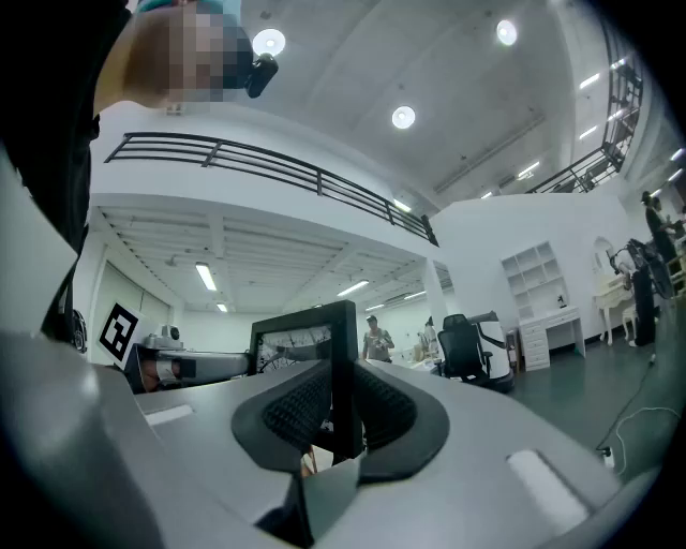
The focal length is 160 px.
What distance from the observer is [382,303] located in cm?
677.5

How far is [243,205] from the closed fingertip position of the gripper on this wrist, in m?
1.713

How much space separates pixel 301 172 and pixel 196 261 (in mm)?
2372

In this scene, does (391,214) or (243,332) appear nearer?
(391,214)

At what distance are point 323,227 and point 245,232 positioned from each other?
110.7 cm

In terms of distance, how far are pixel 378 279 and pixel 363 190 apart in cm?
250.4

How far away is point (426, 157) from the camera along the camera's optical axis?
166.19 inches

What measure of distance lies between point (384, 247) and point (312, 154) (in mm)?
2342

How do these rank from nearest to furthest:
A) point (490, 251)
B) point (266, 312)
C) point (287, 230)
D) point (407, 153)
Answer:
point (287, 230) < point (490, 251) < point (407, 153) < point (266, 312)

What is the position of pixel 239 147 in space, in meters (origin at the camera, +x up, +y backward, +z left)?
(1.789, -1.649, 1.422)

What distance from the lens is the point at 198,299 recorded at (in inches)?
161.67

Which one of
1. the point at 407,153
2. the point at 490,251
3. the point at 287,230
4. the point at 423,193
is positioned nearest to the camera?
the point at 287,230

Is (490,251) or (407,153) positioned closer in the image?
(490,251)

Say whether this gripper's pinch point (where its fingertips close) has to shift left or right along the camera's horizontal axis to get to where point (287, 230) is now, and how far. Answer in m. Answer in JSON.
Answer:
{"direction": "left", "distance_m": 0.740}

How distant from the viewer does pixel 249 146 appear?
5.615 ft

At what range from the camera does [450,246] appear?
335.4 centimetres

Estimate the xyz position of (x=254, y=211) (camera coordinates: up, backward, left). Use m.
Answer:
(0.639, -1.416, 0.866)

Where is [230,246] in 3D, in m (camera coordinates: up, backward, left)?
(0.471, -2.190, 1.725)

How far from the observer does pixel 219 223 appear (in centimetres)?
158.7

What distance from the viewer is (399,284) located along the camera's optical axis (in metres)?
5.420

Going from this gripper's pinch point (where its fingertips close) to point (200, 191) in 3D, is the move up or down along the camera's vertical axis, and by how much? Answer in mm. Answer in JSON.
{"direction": "up", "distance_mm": 866}

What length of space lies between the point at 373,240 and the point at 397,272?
2133mm

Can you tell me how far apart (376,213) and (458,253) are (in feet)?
7.039

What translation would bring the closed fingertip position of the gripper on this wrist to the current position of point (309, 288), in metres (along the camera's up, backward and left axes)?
(-0.263, -3.863, 0.819)

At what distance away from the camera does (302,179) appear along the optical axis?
6.822 feet

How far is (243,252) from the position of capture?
2418 mm

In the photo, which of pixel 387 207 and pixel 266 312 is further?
pixel 266 312
